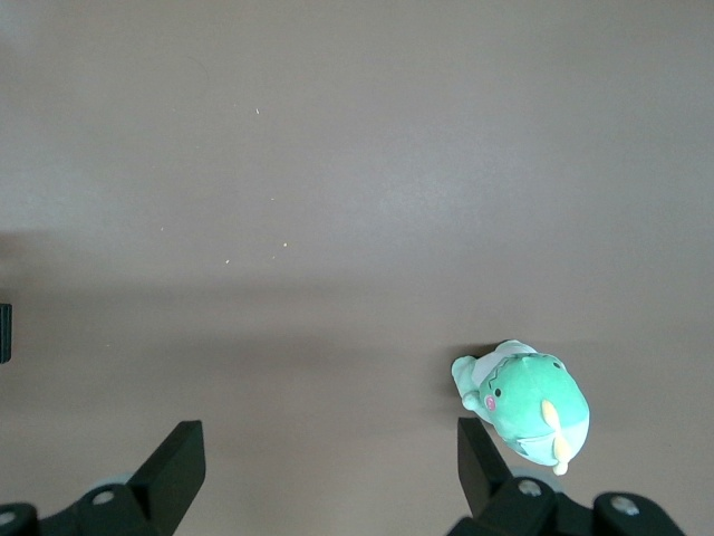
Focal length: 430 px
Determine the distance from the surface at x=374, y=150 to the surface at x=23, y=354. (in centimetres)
56.3 centimetres
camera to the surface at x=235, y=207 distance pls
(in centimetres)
58.0 centimetres
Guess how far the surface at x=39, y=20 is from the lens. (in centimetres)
55.8 centimetres
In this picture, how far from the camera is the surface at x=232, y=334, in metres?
0.596 metres
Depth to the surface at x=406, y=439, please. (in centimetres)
60.9 centimetres
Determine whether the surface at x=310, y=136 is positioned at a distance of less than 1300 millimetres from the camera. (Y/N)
Y
